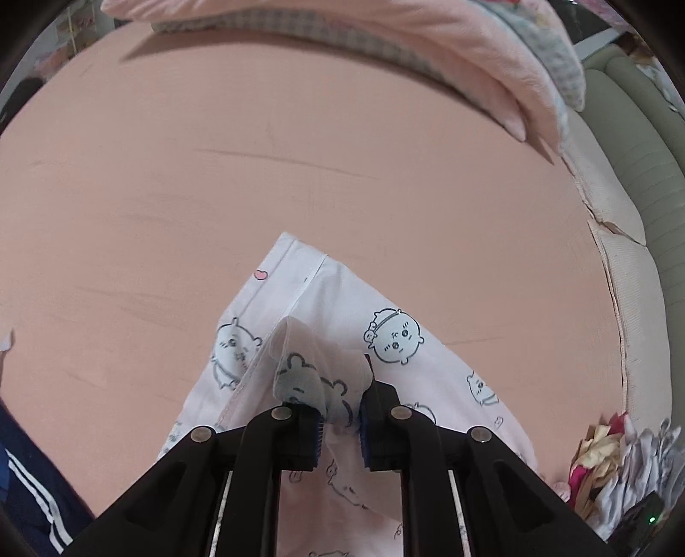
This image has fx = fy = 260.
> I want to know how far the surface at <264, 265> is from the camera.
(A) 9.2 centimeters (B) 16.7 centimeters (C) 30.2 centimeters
B
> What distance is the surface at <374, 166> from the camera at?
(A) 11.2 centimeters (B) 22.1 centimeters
B
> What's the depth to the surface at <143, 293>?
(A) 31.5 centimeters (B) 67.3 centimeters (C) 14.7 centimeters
C
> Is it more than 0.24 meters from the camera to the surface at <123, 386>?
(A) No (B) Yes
A
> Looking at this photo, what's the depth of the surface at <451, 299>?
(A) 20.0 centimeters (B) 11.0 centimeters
A
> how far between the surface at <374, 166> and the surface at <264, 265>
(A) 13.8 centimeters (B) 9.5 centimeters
A
